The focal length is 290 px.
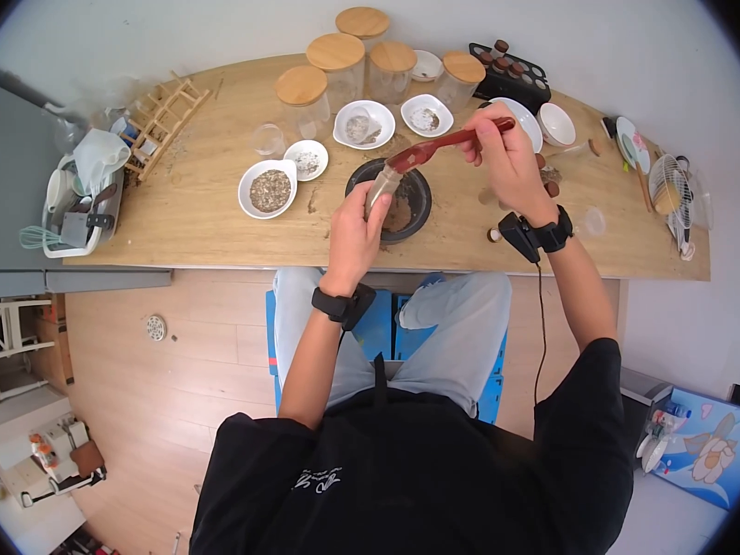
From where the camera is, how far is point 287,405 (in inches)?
13.58

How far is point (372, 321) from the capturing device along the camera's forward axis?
43.21 inches

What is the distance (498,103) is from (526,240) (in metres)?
0.167

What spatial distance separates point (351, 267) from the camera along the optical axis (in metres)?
0.353

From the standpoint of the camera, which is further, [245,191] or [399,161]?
[245,191]

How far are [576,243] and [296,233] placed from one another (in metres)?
0.455

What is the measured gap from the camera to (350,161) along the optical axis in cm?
52.5

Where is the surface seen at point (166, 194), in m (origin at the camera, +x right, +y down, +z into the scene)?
(-0.461, -0.189, 0.507)

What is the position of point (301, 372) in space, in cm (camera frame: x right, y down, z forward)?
(-9.0, 12.7, 35.5)

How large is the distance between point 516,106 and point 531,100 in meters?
0.073

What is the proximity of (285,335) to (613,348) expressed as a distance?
58.6 centimetres

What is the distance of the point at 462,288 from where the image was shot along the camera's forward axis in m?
0.671

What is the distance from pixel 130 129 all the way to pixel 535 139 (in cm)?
98.8

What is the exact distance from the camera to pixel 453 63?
1.330ft

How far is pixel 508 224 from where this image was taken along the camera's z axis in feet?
1.032

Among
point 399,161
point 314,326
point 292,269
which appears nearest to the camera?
point 399,161

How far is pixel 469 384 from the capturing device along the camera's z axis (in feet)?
1.834

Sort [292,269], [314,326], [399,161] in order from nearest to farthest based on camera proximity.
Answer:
[399,161]
[314,326]
[292,269]

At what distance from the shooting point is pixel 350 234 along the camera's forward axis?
13.56 inches

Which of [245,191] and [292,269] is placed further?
[292,269]

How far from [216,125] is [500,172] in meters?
0.603

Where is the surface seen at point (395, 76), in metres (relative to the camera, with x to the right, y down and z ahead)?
(0.052, -0.382, 0.442)

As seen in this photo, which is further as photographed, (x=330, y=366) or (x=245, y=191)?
(x=245, y=191)
